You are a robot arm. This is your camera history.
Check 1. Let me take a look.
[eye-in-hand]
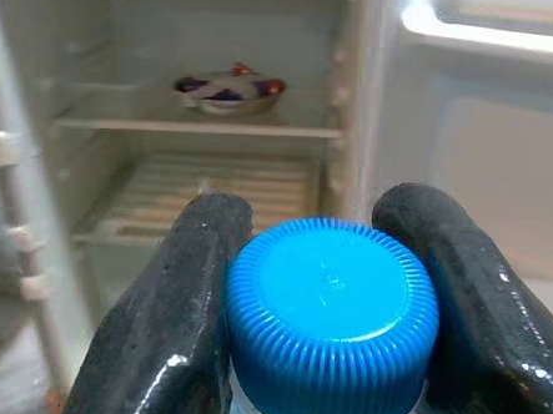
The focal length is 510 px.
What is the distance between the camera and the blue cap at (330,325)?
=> 6.5 centimeters
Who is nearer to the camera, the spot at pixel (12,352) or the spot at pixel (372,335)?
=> the spot at pixel (372,335)
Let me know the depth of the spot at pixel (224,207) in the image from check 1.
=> 8.5 centimeters
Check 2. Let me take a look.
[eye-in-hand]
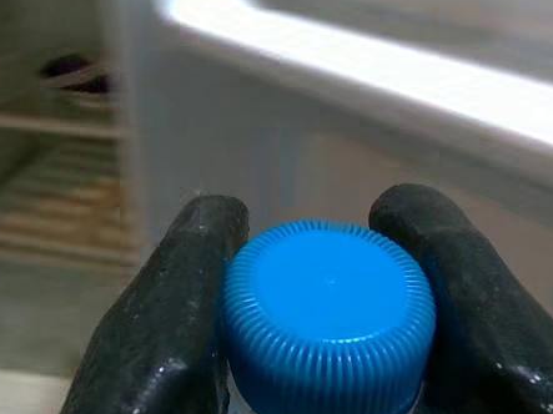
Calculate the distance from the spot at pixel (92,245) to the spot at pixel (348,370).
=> 57.0 centimeters
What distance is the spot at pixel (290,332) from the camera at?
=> 6.4 centimeters
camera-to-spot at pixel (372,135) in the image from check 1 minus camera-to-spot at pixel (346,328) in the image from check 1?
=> 32.3 centimeters
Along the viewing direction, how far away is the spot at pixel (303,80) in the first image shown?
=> 85.1 centimeters
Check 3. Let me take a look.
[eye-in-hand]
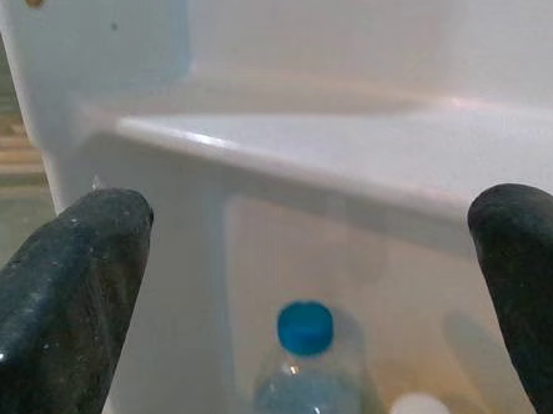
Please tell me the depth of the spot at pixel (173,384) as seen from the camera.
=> 31.9 centimeters
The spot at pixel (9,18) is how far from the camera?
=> 20.2 centimeters
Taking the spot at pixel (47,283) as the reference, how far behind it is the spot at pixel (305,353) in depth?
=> 20.2 centimeters
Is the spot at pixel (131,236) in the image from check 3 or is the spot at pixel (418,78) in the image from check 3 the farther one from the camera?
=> the spot at pixel (418,78) in the image from check 3
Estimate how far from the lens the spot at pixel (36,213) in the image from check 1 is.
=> 64.1 centimeters
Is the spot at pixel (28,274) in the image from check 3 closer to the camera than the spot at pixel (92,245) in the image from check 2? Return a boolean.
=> true
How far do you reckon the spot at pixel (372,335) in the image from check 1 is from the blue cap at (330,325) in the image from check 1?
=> 0.5 centimeters
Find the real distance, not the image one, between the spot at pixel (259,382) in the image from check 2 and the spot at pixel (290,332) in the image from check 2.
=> 0.8 centimeters
